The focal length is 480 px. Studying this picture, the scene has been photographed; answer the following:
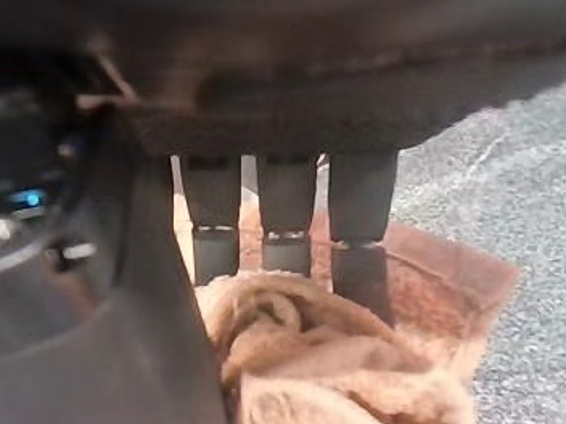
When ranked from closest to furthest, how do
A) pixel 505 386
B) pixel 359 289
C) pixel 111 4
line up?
1. pixel 111 4
2. pixel 359 289
3. pixel 505 386

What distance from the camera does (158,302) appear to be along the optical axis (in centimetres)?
6.5

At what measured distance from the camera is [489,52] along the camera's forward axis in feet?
0.193

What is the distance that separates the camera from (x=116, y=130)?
2.48 inches

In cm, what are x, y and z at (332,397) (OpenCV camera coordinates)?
(0.9, 3.3, 8.4)

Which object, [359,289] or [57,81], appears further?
[359,289]

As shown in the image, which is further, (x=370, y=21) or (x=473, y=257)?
(x=473, y=257)

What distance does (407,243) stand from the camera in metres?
0.142

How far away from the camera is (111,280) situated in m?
0.058

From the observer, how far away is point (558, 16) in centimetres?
5.5

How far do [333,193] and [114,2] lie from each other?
67mm

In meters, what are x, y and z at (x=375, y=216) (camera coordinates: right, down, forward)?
(0.021, 0.001, 0.111)

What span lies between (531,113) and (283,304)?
53.8 cm

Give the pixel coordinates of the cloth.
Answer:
[346,387]

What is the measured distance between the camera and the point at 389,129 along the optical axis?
7.3cm

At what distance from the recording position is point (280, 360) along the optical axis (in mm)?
87

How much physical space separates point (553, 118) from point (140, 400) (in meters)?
0.572

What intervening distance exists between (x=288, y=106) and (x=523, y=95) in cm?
2.9
